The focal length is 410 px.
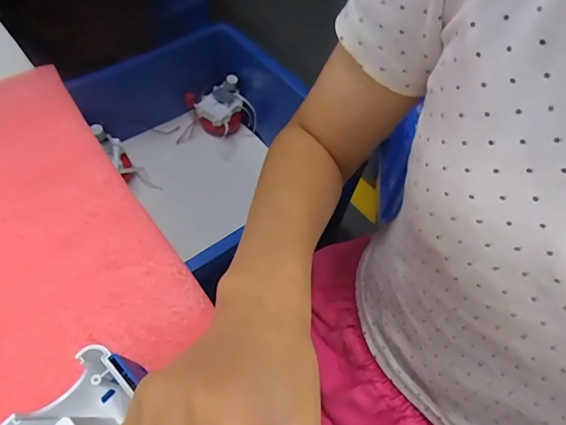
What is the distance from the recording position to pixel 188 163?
0.801 metres

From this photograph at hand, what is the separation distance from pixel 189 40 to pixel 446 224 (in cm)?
69.4

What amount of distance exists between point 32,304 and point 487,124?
293 millimetres

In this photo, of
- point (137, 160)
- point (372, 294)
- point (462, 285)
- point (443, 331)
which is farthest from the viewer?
point (137, 160)

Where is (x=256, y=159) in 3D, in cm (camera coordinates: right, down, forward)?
(-5.6, -11.0, 84.4)

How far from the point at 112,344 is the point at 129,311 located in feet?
0.076

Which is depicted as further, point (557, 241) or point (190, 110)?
point (190, 110)

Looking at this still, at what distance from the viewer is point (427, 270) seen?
0.255 metres

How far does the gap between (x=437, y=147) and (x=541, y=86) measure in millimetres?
52

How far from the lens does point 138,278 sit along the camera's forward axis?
0.925ft

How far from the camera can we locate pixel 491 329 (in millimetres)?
231

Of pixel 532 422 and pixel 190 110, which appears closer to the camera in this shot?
pixel 532 422

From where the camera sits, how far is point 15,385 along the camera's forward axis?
0.236m

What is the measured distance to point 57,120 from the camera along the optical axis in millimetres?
363

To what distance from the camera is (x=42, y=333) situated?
0.255 meters

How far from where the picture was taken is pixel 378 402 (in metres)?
0.356

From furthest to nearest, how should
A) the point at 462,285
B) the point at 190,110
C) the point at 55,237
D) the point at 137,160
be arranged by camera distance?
1. the point at 190,110
2. the point at 137,160
3. the point at 55,237
4. the point at 462,285

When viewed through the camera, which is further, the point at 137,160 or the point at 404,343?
the point at 137,160

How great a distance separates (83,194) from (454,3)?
0.285 m

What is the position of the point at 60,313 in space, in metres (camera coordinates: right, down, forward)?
(-0.151, 0.068, 0.263)

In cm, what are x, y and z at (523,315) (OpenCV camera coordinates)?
(11.8, 5.1, 21.0)

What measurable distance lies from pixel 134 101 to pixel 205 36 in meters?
0.184

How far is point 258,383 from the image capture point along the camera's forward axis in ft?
0.469
